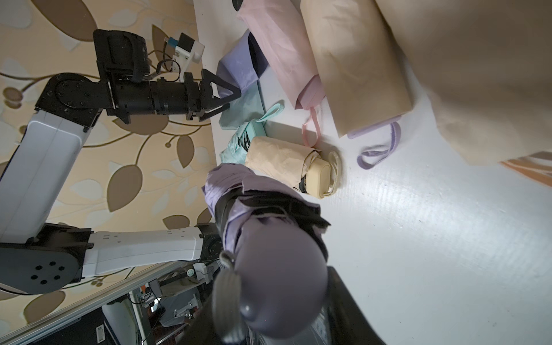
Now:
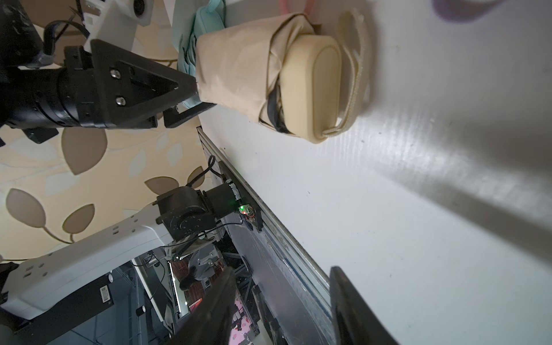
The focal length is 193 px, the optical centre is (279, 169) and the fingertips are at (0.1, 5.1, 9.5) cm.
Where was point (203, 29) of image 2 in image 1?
[254, 133]
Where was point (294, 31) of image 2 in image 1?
[313, 157]
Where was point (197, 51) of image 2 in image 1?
[252, 144]
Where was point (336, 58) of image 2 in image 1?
[328, 169]
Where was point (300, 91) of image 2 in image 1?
[315, 182]
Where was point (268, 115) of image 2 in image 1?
[298, 186]
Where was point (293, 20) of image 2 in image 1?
[313, 153]
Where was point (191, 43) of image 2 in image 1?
[243, 136]
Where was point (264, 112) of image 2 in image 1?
[297, 185]
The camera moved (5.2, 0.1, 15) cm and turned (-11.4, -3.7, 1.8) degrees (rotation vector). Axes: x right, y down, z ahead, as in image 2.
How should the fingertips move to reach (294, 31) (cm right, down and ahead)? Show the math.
In image 1: (313, 157)
Lens distortion: small
With the camera's turn undone = (313, 157) rotated by (11.4, 3.7, -1.8) degrees = (326, 116)
Parallax in y = 116 - 31 = 85 px
Pixels from centre = 116 - 169 = -53 px
Depth = (focal length * move down - pixels from centre * move ahead) / parallax = (193 * 0.1 - (-53) * 15) / 85 = (19.3 - (-795)) / 85 = 814.3 / 85 = 9.6 cm
Right of the camera: about 0.7 cm
Down from the camera: about -6.4 cm
Offset = (right, down, depth) - fingertips = (0.7, -6.4, 9.6) - (0.1, 5.1, 9.5) = (0.6, -11.5, 0.1) cm
Would the fingertips close on that exact spot? no
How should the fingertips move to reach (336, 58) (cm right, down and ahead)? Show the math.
In image 1: (328, 169)
Lens distortion: small, but non-square pixels can throw off triangulation
Estimated depth: about 9.9 cm
Right of the camera: about 2.9 cm
Down from the camera: about -5.3 cm
Offset = (right, down, depth) - fingertips = (2.9, -5.3, 9.9) - (0.1, 5.1, 9.5) = (2.8, -10.4, 0.4) cm
Would the fingertips close on that exact spot? no
